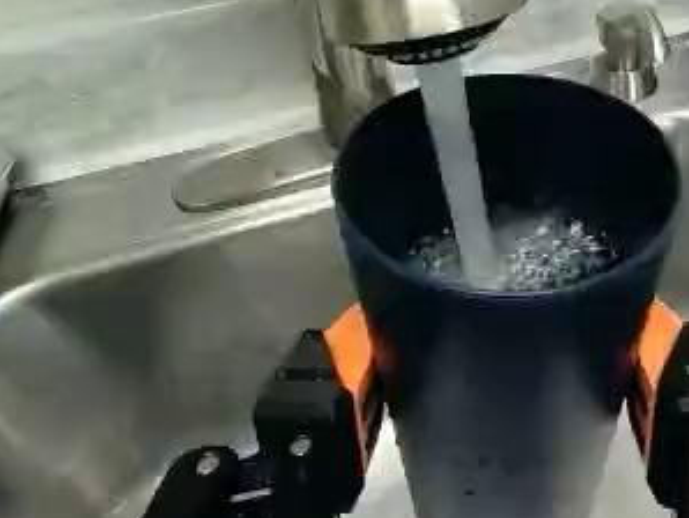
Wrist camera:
Q: quick check: the surface at (253, 146) or the surface at (308, 241) closer to cam?
A: The surface at (308, 241)
Q: From where this photo was taken, how far away is the surface at (114, 389) (centimeters)? A rough figure will do. Write numbers in words.
A: Forty-two centimetres
Q: Camera-to-surface at (42, 260) range (centimeters)? A rough figure will do. Write numbers in words.
A: Forty-one centimetres
Q: How far off is the surface at (176, 308) from whoever took this picture (centimeters)? A rough figure will do. Write numbers in words.
A: Forty centimetres
Q: Length of the straight line joining the surface at (287, 264) and the surface at (42, 260) (centimeters)? A rough figure will do. Write numbers in words.
A: Fifteen centimetres
Q: What's the distance from my viewpoint to the surface at (116, 61) (centimeters)? A rough figure will do. Write numbers in words.
A: Forty-three centimetres
Q: Distance between the surface at (114, 389) and the surface at (308, 241) please
(in centimeters) A rough figure will do. Write numbers in words.
A: Sixteen centimetres
